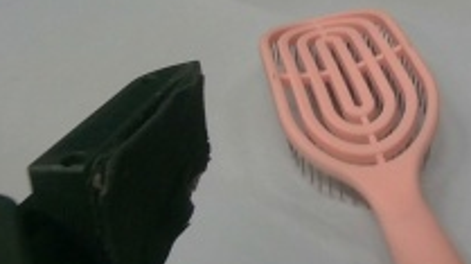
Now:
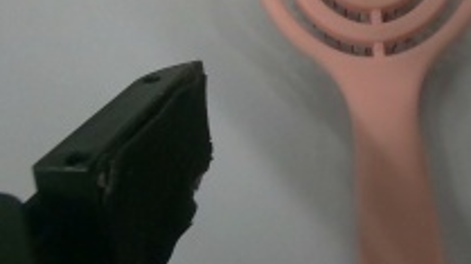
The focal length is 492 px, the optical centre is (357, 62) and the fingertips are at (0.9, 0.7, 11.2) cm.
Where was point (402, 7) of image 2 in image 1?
[388, 132]
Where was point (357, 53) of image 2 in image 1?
[365, 163]
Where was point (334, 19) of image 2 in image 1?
[344, 145]
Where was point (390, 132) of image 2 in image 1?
[406, 209]
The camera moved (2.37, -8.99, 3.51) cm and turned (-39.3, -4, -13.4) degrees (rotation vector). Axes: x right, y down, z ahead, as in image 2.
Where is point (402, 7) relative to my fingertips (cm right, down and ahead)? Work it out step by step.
In image 1: (388, 132)
Lens distortion: small
With the camera's turn undone = (388, 132) rotated by (39.3, 4, 13.4) degrees = (456, -221)
Disparity in y = -221 - 7 = -228 px
Pixels from centre = -221 - 62 = -283 px
Depth = (focal length * move down - pixels from centre * move ahead) / disparity = (492 * (-8.99) - (-283) * 3.51) / (-228) = (-4423.08 - (-993.33)) / (-228) = -3429.75 / (-228) = 15.0 cm
Right of the camera = (x - centre x) * depth / focal length = (402 - 357) * 15.0 / 492 = 1.4 cm
Down from the camera = (y - centre y) * depth / focal length = (7 - 62) * 15.0 / 492 = -1.7 cm
From the fingertips = (right, down, depth) - fingertips = (1.4, -1.7, 15.0) - (0.9, 0.7, 11.2) = (0.5, -2.4, 3.8) cm
Would the fingertips close on that exact spot? no
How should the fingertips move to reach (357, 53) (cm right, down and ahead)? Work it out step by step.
In image 1: (365, 163)
Lens distortion: small
With the camera's turn undone = (365, 163) rotated by (39.3, 4, 13.4) degrees = (421, -189)
Disparity in y = -189 - 53 = -242 px
Pixels from centre = -189 - 62 = -251 px
Depth = (focal length * move down - pixels from centre * move ahead) / disparity = (492 * (-8.99) - (-251) * 3.51) / (-242) = (-4423.08 - (-881.01)) / (-242) = -3542.07 / (-242) = 14.6 cm
Right of the camera = (x - centre x) * depth / focal length = (357 - 357) * 14.6 / 492 = 0.0 cm
Down from the camera = (y - centre y) * depth / focal length = (53 - 62) * 14.6 / 492 = -0.3 cm
From the fingertips = (right, down, depth) - fingertips = (0.0, -0.3, 14.6) - (0.9, 0.7, 11.2) = (-0.9, -1.0, 3.4) cm
Would the fingertips close on that exact spot? no
